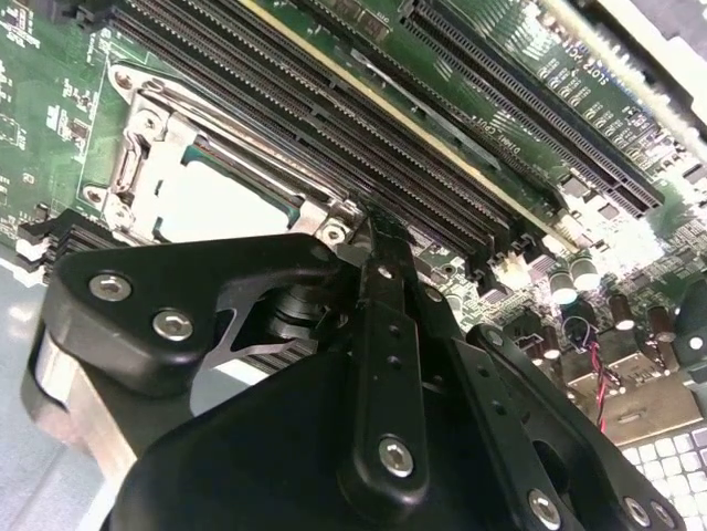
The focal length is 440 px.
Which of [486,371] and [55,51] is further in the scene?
[55,51]

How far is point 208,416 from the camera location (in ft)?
0.209

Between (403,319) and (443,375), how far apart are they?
0.015 meters

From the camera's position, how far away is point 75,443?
2.99 inches

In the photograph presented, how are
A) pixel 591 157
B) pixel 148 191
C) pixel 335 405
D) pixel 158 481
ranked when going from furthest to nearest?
pixel 148 191
pixel 591 157
pixel 335 405
pixel 158 481

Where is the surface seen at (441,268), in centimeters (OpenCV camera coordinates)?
(3.4, 0.2, 16.6)

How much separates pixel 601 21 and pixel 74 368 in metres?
0.085

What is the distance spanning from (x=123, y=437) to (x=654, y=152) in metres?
0.144

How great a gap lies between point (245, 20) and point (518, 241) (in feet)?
0.326

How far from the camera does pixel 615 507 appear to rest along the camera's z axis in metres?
0.075

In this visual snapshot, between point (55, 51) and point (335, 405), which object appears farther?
point (55, 51)

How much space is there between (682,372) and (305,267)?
138 millimetres

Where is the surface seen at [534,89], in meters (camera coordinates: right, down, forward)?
(0.046, -0.044, 0.109)

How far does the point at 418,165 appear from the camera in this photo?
135mm

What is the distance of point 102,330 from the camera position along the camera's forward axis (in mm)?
65

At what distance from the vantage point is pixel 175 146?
140mm

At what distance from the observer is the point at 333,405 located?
74 mm

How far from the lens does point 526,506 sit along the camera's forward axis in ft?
0.204

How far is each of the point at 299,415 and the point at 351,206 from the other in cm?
9.2

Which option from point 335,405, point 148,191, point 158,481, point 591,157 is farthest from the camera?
point 148,191

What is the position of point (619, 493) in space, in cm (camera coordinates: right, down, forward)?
(4.8, 4.1, 7.8)

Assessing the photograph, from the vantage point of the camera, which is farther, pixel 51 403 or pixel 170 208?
pixel 170 208

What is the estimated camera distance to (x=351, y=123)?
5.10 inches
